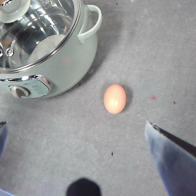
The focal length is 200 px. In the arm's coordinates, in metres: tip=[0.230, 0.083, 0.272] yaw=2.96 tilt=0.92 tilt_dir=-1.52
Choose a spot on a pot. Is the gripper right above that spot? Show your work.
Pot: pixel (42, 48)
Spot straight below the gripper: (123, 174)
Gap right in the image: about -0.167 m
Gap up in the image: about 0.287 m
Image right, in the arm's axes = (cos(yaw), sin(yaw)) = (cos(2.96), sin(2.96)) = (-0.984, 0.181)
Image up, in the arm's axes = (-sin(yaw), cos(yaw)) = (-0.181, -0.984)
Move = gap right * image right + gap up * image up = -0.167 * (-0.984, 0.181) + 0.287 * (-0.181, -0.984) = (0.112, -0.313) m
Target = tip + move = (0.230, 0.083) + (0.112, -0.313) = (0.342, -0.230) m
Length of the move = sqrt(0.112^2 + (-0.313)^2) = 0.332 m
Lined up (within 0.02 m)? 0.332 >= 0.02, so no
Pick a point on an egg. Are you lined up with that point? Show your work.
Egg: pixel (114, 98)
Spot straight below the gripper: (123, 174)
Gap right in the image: about 0.001 m
Gap up in the image: about 0.125 m
Image right, in the arm's axes = (cos(yaw), sin(yaw)) = (cos(2.96), sin(2.96)) = (-0.984, 0.181)
Image up, in the arm's axes = (-sin(yaw), cos(yaw)) = (-0.181, -0.984)
Move = gap right * image right + gap up * image up = 0.001 * (-0.984, 0.181) + 0.125 * (-0.181, -0.984) = (-0.024, -0.123) m
Target = tip + move = (0.230, 0.083) + (-0.024, -0.123) = (0.206, -0.040) m
Length of the move = sqrt((-0.024)^2 + (-0.123)^2) = 0.125 m
Lined up (within 0.02 m)? 0.125 >= 0.02, so no
